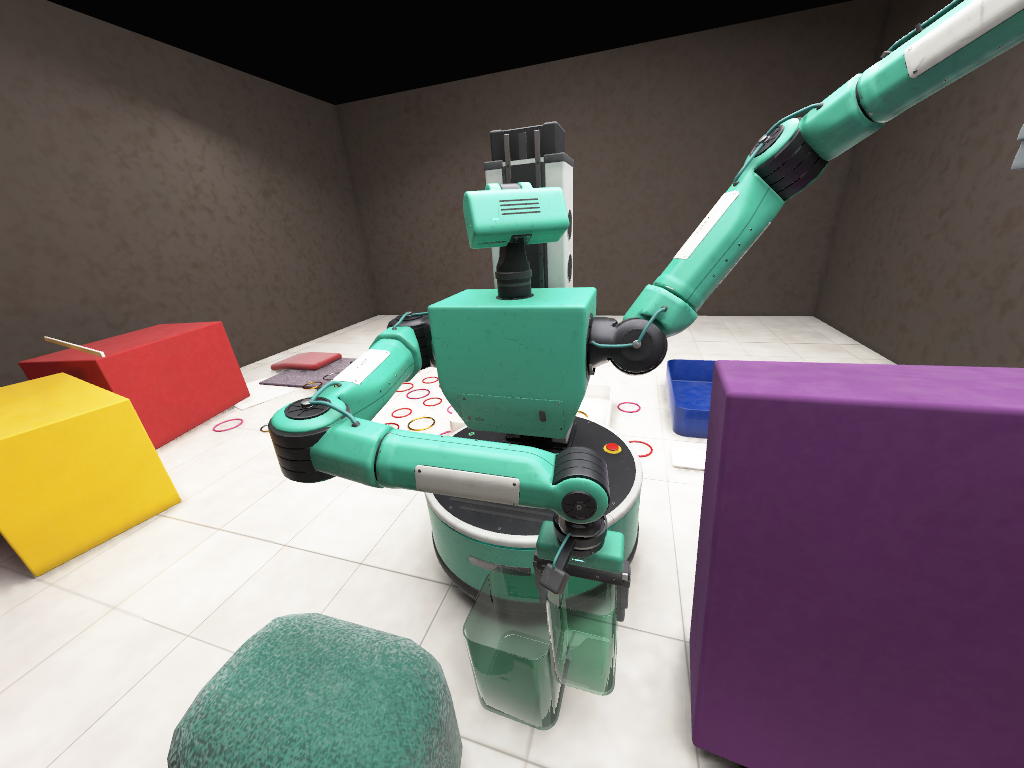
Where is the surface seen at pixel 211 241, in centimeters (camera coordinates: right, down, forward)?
(-206.8, -98.1, 257.3)

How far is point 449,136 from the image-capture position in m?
3.343

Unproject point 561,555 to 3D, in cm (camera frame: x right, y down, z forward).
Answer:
(5.8, 20.1, 43.9)

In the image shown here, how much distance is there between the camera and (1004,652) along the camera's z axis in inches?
16.59

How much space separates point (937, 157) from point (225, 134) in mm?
4248

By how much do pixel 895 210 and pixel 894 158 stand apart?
0.324m

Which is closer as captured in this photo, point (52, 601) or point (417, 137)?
point (52, 601)

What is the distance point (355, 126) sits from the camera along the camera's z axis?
355.2cm

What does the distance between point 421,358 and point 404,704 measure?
0.603 metres

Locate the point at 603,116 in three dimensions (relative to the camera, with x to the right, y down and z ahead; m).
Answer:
(0.723, -2.113, 2.953)

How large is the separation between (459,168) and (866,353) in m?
3.377

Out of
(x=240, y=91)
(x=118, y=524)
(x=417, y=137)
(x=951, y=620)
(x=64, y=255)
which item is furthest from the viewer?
(x=417, y=137)

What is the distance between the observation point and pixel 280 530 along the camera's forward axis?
3.939 ft

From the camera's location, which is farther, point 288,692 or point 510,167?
point 510,167

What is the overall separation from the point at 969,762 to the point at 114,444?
1.992m

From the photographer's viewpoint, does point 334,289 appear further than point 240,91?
Yes

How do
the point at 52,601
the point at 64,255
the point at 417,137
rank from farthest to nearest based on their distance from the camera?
the point at 417,137 → the point at 64,255 → the point at 52,601

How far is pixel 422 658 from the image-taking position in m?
0.535

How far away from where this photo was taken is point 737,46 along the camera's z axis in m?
2.576

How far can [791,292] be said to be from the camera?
3044mm

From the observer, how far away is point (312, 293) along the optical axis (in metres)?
3.406

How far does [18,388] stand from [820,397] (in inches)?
93.25

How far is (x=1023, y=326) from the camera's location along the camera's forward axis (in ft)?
4.631
